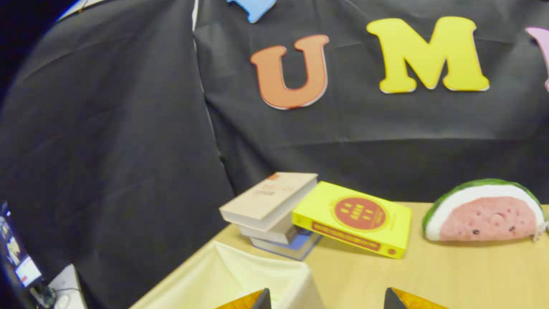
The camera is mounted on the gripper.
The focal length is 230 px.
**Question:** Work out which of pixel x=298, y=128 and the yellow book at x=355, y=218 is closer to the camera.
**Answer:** the yellow book at x=355, y=218

